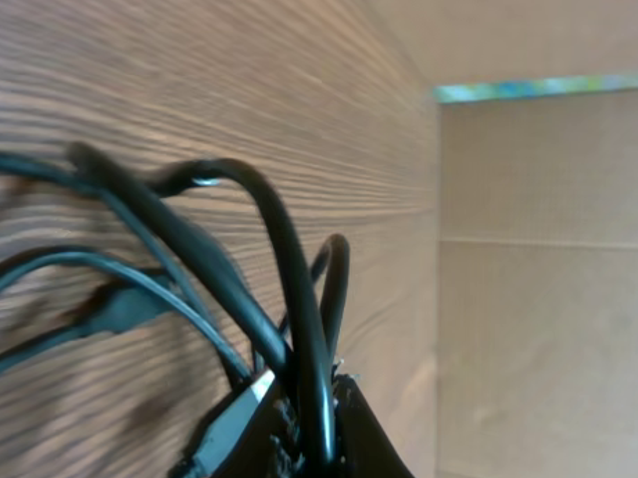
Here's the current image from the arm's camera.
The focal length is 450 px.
In camera coordinates, the spot at pixel <350, 33> has a depth of 329 millimetres.
From the lens, the spot at pixel <585, 78> is about 619 millimetres away.
Measured from the camera, the farther of the spot at pixel <597, 302> and the spot at pixel <101, 119> is the spot at pixel <597, 302>.
The spot at pixel <402, 71> sits 476 millimetres from the camera.
The Euclidean distance from the spot at pixel <444, 57> to the spot at pixel <597, 302> measures 413 millimetres.
The estimated depth of the spot at pixel <511, 56> from the camera is 497 millimetres.
In this image, the depth of the spot at pixel <444, 57> is roughly 504 millimetres.
